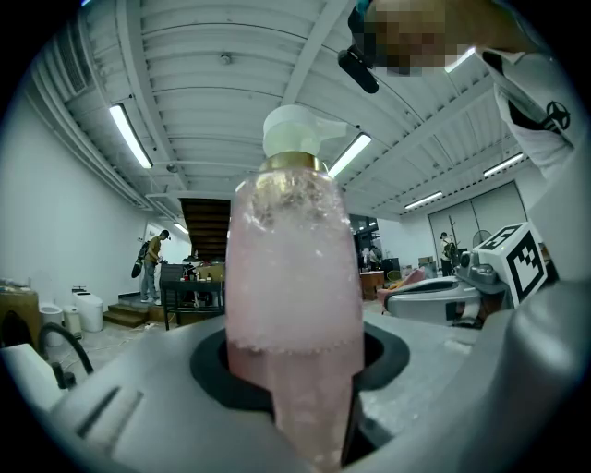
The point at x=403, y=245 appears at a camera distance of 4.693 meters.
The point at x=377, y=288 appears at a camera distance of 3.496 meters.
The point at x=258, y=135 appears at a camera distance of 1.673 meters.
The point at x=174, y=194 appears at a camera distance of 2.306 meters.
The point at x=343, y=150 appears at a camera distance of 2.008 meters.
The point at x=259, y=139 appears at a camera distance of 1.734 meters.
